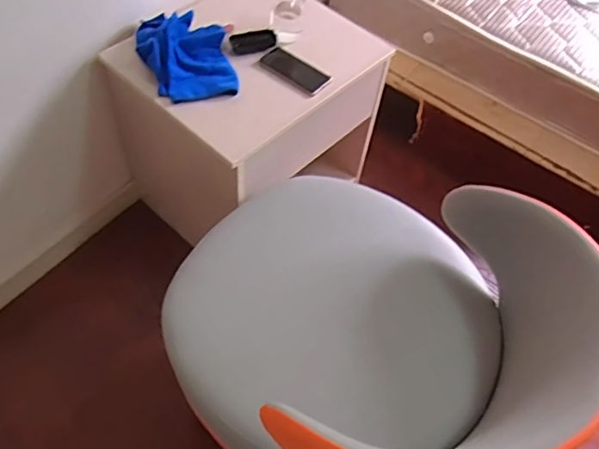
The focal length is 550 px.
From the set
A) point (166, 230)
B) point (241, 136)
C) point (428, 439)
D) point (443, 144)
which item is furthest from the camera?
point (443, 144)

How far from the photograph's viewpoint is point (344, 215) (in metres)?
1.16

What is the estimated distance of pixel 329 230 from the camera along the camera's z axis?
3.713 feet

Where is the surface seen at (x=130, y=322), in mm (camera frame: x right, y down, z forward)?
(-469, 271, 1530)

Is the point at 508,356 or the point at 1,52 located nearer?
the point at 508,356

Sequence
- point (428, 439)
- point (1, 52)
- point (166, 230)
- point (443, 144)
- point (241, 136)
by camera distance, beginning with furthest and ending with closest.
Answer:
point (443, 144) → point (166, 230) → point (1, 52) → point (241, 136) → point (428, 439)

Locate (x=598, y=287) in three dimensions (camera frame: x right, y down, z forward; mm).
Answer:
(456, 96, 841)

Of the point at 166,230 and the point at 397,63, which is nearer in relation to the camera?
the point at 166,230

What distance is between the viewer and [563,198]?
63.66 inches

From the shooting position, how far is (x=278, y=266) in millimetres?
1089

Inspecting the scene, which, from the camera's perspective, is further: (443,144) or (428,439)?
(443,144)

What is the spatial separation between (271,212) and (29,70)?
2.723ft

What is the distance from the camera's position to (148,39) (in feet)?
3.92

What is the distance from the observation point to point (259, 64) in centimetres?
126.3

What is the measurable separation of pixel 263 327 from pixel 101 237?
2.306 feet

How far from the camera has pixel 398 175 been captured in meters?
1.89

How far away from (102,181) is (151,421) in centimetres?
64.6

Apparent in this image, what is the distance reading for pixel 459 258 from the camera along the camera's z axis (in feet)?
3.71

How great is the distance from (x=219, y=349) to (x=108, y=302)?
0.64 metres

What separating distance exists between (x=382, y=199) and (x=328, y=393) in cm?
42.9

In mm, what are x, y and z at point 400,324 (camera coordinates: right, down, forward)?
(193, 191, 1051)

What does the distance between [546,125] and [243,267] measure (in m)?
1.10

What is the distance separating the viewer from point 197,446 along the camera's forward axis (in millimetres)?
1292
